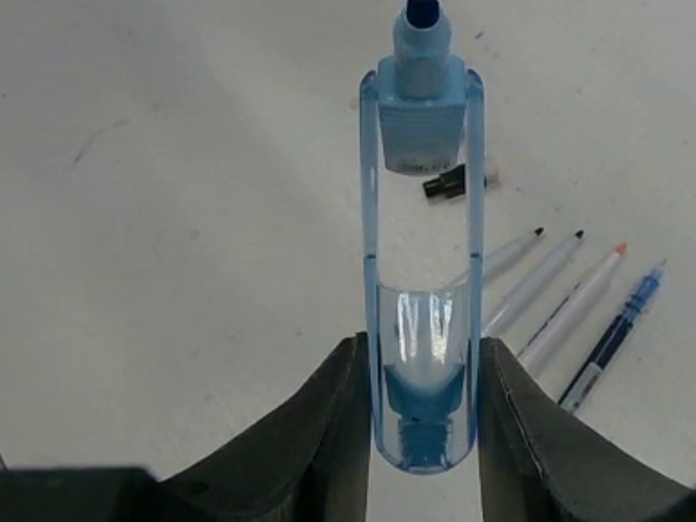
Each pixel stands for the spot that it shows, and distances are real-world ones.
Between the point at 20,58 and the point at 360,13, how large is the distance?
0.737 feet

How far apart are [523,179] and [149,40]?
0.836ft

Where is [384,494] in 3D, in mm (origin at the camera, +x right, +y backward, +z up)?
(18, -343, -111)

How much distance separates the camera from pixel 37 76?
0.472 meters

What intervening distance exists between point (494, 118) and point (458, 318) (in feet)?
0.895

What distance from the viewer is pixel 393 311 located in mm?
142

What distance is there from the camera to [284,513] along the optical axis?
0.066 metres

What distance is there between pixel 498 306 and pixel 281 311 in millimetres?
114

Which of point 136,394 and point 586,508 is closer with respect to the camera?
point 586,508

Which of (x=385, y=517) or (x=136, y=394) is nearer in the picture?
(x=385, y=517)

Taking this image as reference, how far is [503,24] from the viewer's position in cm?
40.8

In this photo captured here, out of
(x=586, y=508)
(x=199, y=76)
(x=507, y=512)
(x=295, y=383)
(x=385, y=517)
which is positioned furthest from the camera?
(x=199, y=76)

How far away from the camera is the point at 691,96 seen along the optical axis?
1.209 ft

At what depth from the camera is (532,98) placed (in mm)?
389

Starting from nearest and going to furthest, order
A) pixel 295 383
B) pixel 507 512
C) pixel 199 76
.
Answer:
1. pixel 507 512
2. pixel 295 383
3. pixel 199 76

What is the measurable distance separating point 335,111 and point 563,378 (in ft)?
0.649

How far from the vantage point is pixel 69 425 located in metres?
0.392

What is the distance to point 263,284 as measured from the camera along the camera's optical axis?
0.391 metres

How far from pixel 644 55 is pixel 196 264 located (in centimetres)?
27.8

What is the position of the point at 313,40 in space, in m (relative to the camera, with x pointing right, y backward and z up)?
(-0.020, -0.434, 0.135)

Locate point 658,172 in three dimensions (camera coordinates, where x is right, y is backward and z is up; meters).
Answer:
(0.165, -0.360, 0.047)

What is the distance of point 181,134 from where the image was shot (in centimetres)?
43.4

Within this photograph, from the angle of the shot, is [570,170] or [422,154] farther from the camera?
[570,170]
